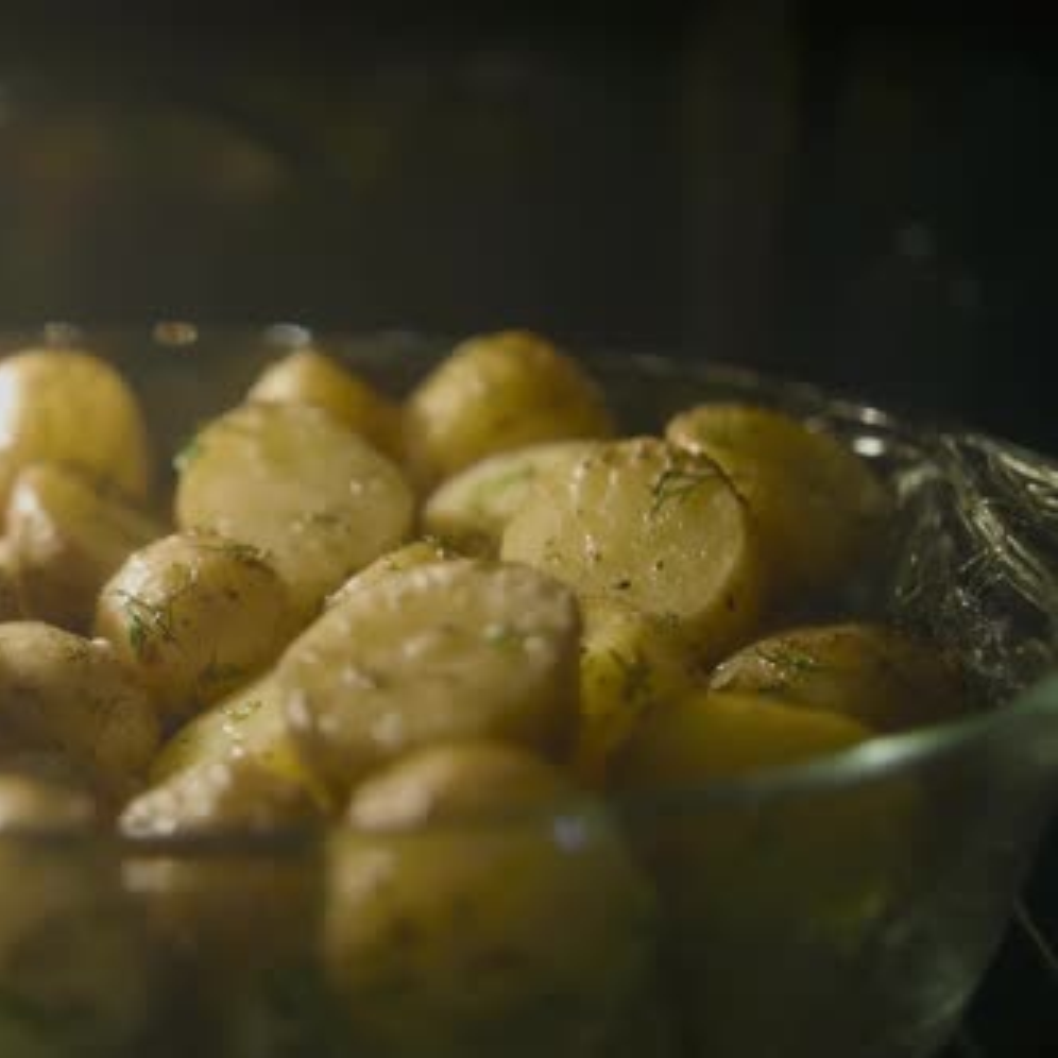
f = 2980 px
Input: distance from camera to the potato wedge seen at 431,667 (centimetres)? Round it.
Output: Roughly 47 cm
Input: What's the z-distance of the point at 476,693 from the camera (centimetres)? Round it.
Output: Roughly 46 cm
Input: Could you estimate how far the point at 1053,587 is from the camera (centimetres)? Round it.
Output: Roughly 55 cm
